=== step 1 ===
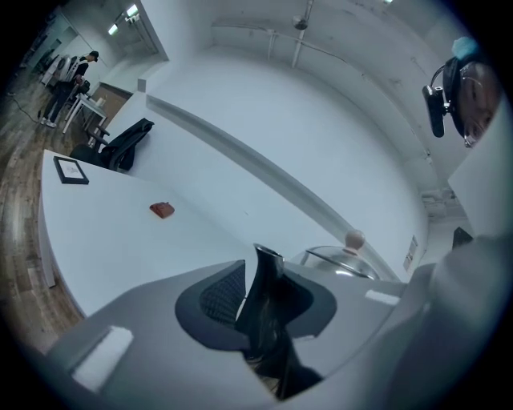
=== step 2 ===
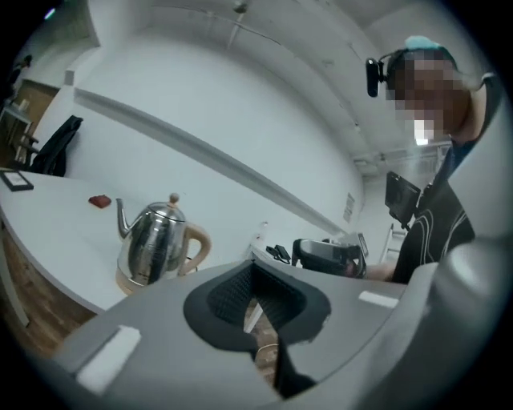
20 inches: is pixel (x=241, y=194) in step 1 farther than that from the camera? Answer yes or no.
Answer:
Yes.
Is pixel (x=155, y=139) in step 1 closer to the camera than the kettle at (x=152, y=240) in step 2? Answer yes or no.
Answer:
No.
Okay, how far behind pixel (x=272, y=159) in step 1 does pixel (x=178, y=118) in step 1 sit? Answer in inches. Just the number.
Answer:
7.2
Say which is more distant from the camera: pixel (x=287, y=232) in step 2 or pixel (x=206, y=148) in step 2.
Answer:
pixel (x=287, y=232) in step 2
